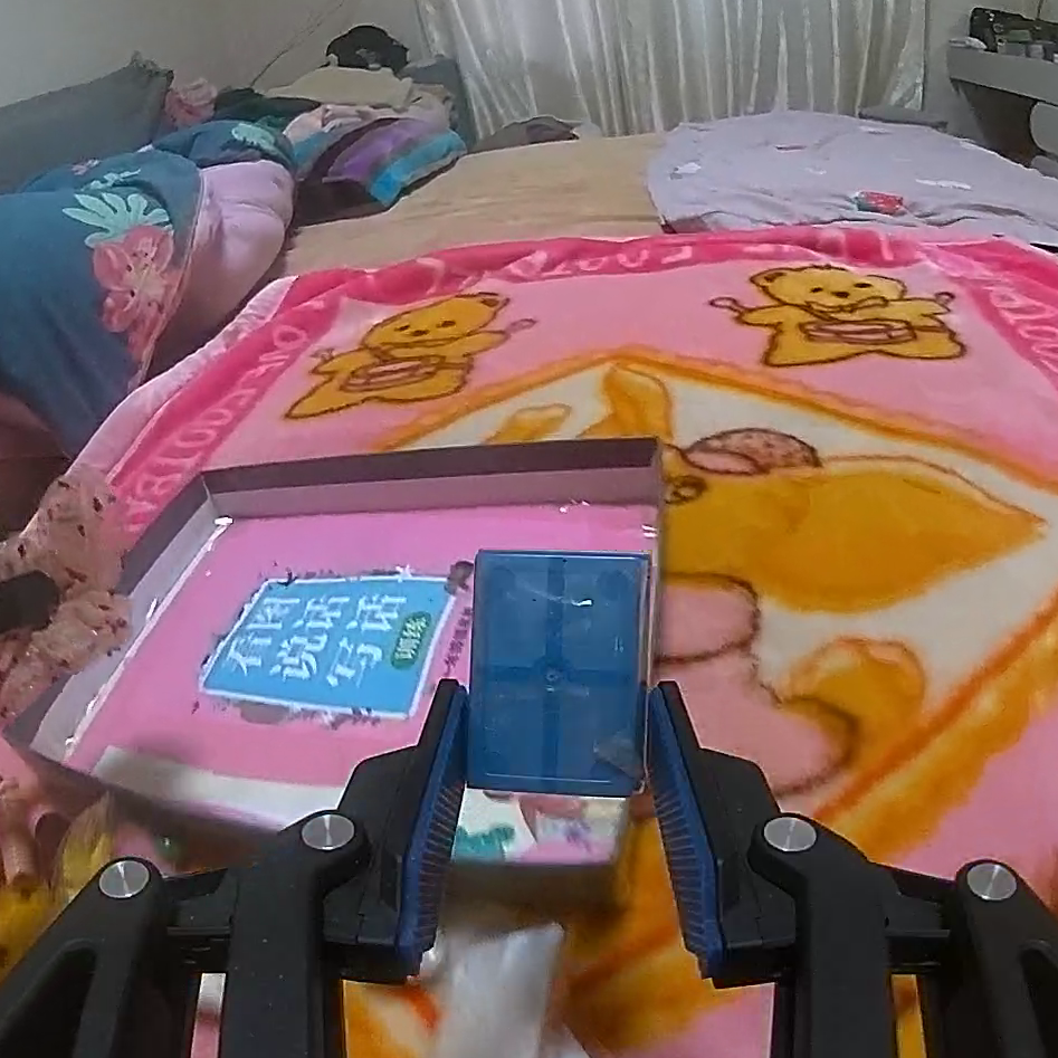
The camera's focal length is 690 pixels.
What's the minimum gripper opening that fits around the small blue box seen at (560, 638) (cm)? 2.8 centimeters
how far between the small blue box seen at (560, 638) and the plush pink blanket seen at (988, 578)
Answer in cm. 26.2 centimeters
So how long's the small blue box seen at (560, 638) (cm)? 4.0 centimeters
